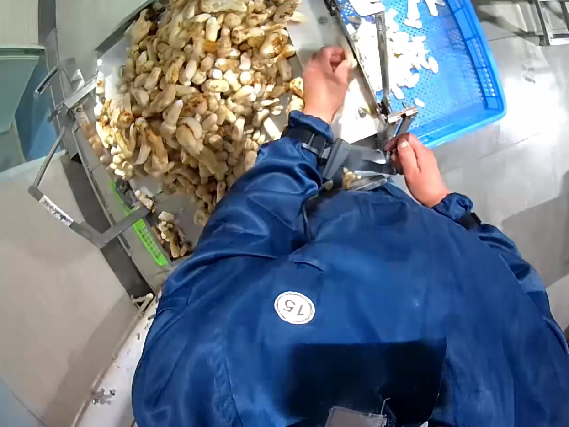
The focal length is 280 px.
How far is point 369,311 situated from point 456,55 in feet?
2.55

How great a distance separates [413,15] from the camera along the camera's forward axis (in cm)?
58.6

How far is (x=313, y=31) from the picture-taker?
1.442 feet

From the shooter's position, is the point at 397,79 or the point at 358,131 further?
the point at 397,79

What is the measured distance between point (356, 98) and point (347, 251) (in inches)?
13.71

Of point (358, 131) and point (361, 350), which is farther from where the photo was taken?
point (358, 131)

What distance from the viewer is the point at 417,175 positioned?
39.6cm

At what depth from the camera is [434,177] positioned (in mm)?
389

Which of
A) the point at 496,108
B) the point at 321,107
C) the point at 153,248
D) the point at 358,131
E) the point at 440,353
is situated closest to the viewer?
the point at 440,353

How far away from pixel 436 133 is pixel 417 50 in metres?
0.25

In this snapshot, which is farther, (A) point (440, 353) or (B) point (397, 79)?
(B) point (397, 79)

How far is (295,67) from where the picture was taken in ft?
1.63

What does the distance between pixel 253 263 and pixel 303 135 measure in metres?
0.21

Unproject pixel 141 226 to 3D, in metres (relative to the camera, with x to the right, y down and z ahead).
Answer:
(-0.478, 0.053, 0.847)

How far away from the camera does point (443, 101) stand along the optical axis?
665mm

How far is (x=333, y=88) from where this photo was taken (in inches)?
15.68

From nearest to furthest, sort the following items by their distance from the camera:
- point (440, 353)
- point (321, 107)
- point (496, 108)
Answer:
point (440, 353) → point (321, 107) → point (496, 108)

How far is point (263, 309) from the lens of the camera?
20.7cm

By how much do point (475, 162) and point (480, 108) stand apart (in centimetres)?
66.5

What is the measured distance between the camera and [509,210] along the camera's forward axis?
47.98 inches

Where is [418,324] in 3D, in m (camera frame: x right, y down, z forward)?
(0.099, 0.089, 0.189)

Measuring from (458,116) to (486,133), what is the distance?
68.9cm

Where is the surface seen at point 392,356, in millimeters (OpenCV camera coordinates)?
(71, 104, 171)
